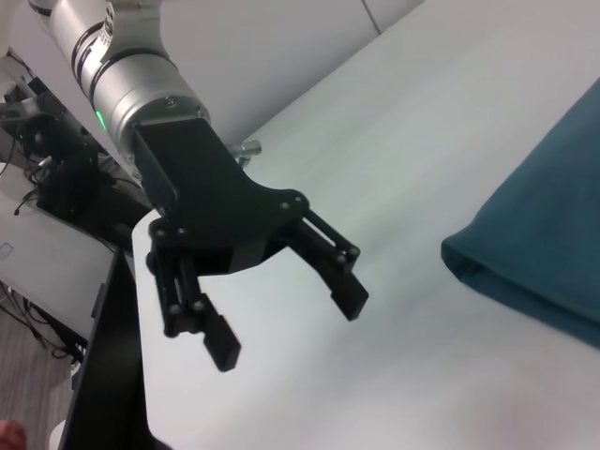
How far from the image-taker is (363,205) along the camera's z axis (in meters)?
0.51

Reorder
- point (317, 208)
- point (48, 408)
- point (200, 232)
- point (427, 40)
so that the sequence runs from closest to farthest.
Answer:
point (200, 232) < point (317, 208) < point (427, 40) < point (48, 408)

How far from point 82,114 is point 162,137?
0.48 meters

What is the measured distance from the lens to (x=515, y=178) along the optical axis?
1.375ft

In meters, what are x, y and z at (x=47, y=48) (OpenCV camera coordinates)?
(-0.299, -0.208, 0.665)

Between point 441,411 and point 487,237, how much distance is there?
0.13 m

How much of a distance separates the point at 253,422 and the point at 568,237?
0.24m

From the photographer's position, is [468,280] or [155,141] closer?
[155,141]

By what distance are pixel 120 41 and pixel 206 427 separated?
0.28 meters

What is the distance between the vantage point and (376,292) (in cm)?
42.3

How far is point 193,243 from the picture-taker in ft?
0.84

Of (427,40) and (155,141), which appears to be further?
(427,40)

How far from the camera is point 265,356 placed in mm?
446

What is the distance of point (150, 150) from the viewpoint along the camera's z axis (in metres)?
0.29

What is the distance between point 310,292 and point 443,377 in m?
0.16

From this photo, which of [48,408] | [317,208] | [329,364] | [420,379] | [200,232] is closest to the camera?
[200,232]

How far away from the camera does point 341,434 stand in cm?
35.2

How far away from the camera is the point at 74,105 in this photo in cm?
70.9

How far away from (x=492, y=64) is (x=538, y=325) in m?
0.32

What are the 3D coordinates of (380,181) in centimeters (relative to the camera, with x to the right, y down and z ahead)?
(6.9, -4.3, 52.6)

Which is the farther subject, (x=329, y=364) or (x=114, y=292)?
(x=114, y=292)

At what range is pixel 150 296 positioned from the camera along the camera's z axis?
64.0 centimetres

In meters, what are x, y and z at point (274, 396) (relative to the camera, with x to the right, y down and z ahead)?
(-0.023, 0.121, 0.410)
